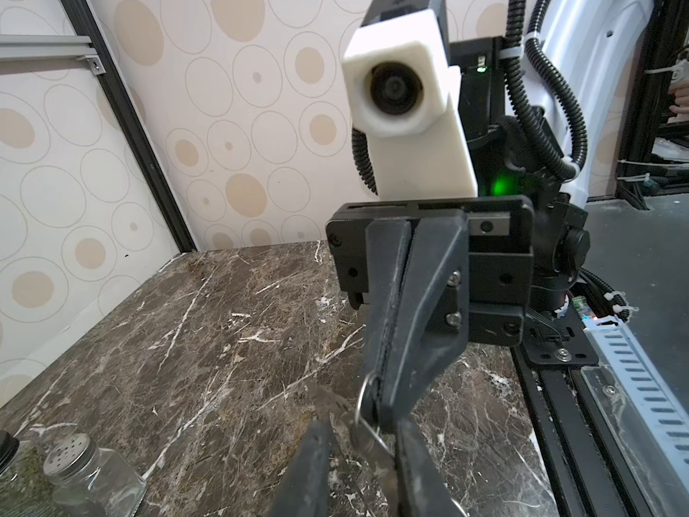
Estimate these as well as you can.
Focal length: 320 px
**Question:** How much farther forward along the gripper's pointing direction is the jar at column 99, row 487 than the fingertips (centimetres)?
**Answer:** about 10.3 centimetres

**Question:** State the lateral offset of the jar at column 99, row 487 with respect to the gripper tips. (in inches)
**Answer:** left 8.8 inches

